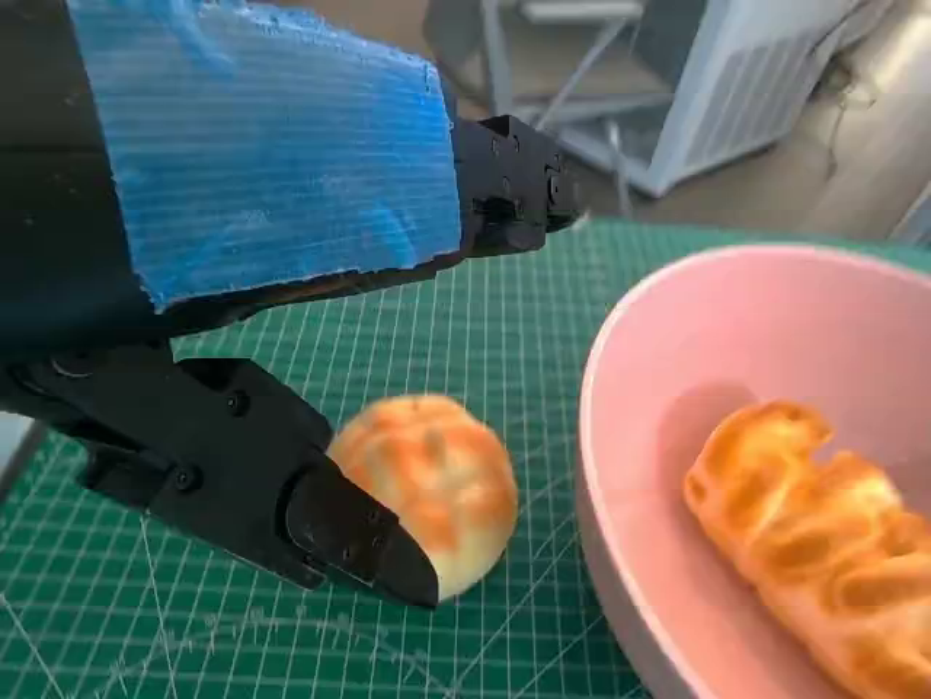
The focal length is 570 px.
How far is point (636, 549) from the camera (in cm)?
22.0
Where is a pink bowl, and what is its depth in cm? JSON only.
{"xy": [758, 348], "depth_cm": 23.8}
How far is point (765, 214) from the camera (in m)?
1.48
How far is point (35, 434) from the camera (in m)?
0.24
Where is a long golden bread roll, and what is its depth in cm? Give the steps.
Position in the image: (797, 511)
Endpoints: (770, 611), (898, 493)
Span in the image = sqrt((898 - 770)^2 + (611 - 493)^2) = 174 px
Actual span ≈ 6.0 cm
Distance from the camera = focal length * actual span / span in the image = 570 * 6.0 / 174 = 19.7 cm
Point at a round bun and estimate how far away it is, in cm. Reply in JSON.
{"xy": [432, 490], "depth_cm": 19.4}
